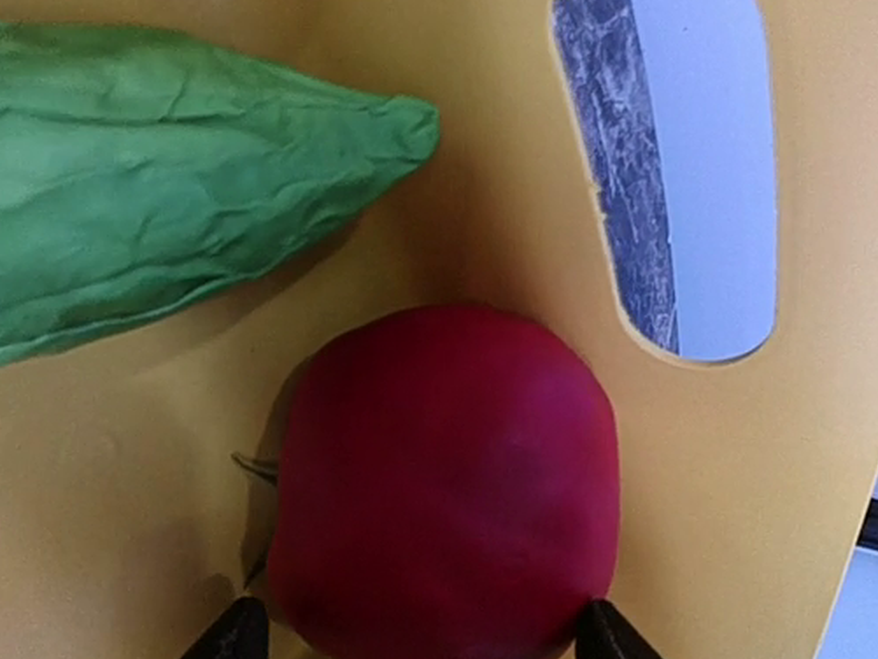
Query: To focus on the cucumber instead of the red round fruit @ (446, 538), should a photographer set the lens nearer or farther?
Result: nearer
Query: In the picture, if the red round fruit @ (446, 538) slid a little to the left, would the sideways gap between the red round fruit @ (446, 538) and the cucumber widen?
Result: no
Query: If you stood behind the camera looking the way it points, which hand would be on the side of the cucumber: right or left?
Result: left
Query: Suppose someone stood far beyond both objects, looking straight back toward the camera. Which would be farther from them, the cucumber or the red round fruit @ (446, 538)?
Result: the cucumber
